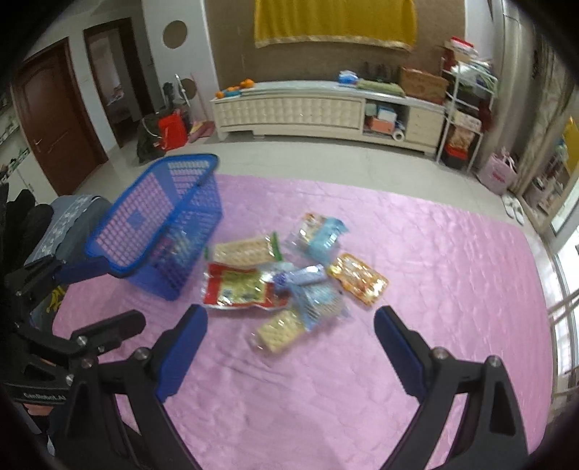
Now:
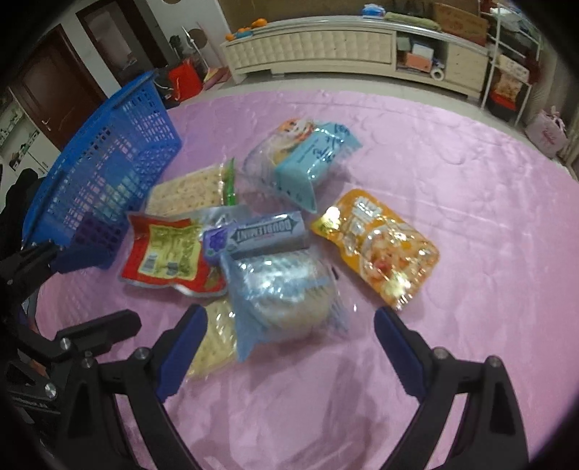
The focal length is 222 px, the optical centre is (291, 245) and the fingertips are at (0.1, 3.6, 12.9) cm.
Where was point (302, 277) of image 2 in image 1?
[329, 294]
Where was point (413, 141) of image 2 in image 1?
[375, 222]
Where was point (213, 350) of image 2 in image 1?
[286, 334]
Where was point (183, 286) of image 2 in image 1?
[261, 305]
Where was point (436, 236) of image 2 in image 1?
[386, 273]
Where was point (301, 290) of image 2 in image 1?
[330, 299]
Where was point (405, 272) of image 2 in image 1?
[372, 290]
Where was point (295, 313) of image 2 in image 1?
[329, 309]
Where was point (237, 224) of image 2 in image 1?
[290, 271]
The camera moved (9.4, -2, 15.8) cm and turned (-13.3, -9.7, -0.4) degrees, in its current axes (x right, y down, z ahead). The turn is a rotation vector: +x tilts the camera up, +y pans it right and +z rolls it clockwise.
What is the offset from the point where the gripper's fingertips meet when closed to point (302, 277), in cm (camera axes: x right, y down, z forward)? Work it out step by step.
Match in image 1: (329, 294)
Lens distortion: small
Without the rotation = (329, 294) rotated by (13.3, 9.7, 0.4) degrees = (368, 243)
Parallax in x = 368 - 302 = 66 px
Pixels from centre = 368 - 291 = 77 px
Depth = (focal length · move right - pixels from centre · move ahead) / parallax = (222 · 9.4 - 77 · 15.8) / 66 = (2086.8 - 1216.6) / 66 = 870.2 / 66 = 13.2 cm
Right of the camera = (x - centre x) · depth / focal length = (302 - 291) · 13.2 / 222 = 0.7 cm
Down from the camera = (y - centre y) · depth / focal length = (277 - 245) · 13.2 / 222 = 1.9 cm
From the fingertips = (right, down, depth) - fingertips = (0.7, 1.9, 13.2) - (0.1, 3.6, 12.9) = (0.6, -1.7, 0.3) cm
Is that point where the fingertips would close? maybe
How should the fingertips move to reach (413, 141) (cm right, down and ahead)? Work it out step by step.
Match in image 1: (375, 222)
Lens distortion: too large to triangulate
Estimated depth ≈ 18.9 cm
Right of the camera ≈ 12.9 cm
Down from the camera ≈ -10.9 cm
From the fingertips = (right, down, depth) - fingertips = (12.9, -10.9, 18.9) - (0.1, 3.6, 12.9) = (12.8, -14.5, 6.0) cm
Is that point where the fingertips would close? no
